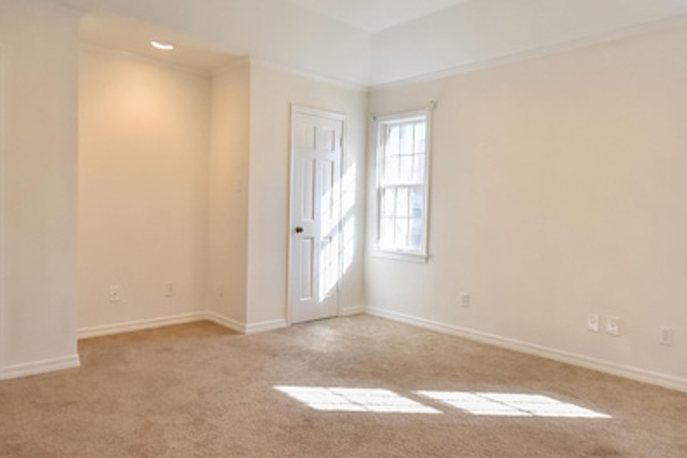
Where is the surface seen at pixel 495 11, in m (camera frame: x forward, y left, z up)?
(4.02, -1.20, 1.72)

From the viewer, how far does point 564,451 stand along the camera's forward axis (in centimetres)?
250

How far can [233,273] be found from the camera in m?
4.77

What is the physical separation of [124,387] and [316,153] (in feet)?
9.19

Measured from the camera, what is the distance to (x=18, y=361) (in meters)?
3.34

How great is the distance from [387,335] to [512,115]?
224 centimetres

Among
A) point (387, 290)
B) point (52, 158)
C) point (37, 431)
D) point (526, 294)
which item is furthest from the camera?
point (387, 290)

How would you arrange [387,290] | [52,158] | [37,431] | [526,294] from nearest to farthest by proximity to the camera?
[37,431] → [52,158] → [526,294] → [387,290]

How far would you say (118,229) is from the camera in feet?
15.0

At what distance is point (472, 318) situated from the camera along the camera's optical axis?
463cm

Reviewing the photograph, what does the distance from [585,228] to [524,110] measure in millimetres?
1101

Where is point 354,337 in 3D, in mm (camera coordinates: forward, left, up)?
(4586, -102, -985)

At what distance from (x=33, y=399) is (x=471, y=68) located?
165 inches

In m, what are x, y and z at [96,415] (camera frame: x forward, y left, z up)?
(2.77, 1.36, -1.03)

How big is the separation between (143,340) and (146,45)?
2.52m

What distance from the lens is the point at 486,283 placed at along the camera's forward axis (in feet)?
14.9

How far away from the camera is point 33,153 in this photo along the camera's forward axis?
3.35 metres

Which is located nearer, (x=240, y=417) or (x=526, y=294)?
(x=240, y=417)

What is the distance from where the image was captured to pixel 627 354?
367 centimetres

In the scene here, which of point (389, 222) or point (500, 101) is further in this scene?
point (389, 222)

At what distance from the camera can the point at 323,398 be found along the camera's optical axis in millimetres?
3140

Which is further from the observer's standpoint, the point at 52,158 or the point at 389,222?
the point at 389,222

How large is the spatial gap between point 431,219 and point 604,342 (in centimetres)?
185
